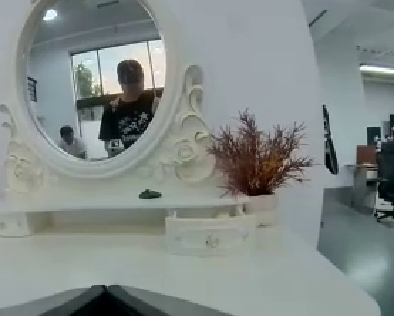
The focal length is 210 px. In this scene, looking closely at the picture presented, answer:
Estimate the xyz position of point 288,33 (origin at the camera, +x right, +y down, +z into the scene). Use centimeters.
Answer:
(28.7, -36.1, 63.0)

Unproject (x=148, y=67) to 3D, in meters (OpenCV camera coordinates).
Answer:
(-0.123, -0.258, 0.588)

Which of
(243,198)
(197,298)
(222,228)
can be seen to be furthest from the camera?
(243,198)

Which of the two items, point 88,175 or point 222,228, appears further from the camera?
point 88,175

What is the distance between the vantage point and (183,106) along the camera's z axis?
1.884 ft

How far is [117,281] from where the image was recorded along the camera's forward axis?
30.9cm

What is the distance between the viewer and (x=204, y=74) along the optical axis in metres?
0.58

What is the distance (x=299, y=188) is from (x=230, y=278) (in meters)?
0.40

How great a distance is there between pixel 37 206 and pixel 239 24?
754 millimetres

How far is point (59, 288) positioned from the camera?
26.3 centimetres

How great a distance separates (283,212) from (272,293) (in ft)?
1.16

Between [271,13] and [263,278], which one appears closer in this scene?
[263,278]

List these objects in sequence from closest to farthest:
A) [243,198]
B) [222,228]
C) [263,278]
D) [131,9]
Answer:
1. [263,278]
2. [222,228]
3. [243,198]
4. [131,9]

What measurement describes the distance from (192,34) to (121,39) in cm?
20.4

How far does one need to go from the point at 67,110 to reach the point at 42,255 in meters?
0.43

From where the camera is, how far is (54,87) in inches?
21.88

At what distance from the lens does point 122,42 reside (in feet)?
1.90

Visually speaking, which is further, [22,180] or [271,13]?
[271,13]

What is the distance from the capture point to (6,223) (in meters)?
0.41

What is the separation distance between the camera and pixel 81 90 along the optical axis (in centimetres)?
57.3

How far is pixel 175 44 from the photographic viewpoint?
0.56m

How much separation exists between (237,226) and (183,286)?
0.15 m

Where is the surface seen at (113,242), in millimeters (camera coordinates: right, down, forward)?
(-186, 199, 449)
